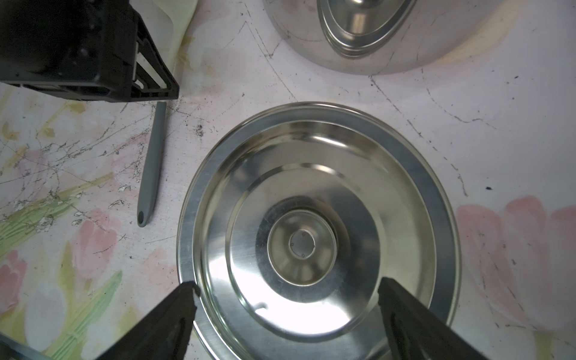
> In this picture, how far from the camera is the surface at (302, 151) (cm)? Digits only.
20.0
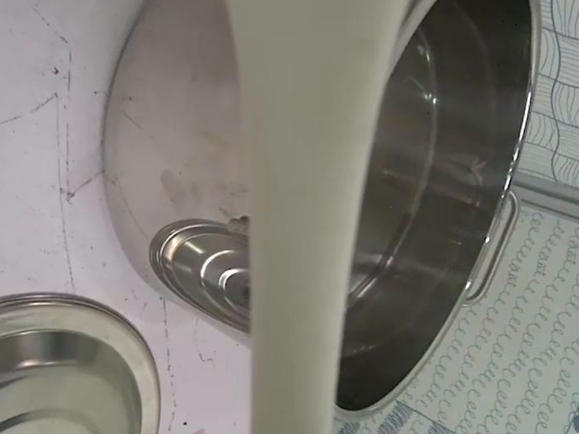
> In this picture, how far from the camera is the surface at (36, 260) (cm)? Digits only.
32.7
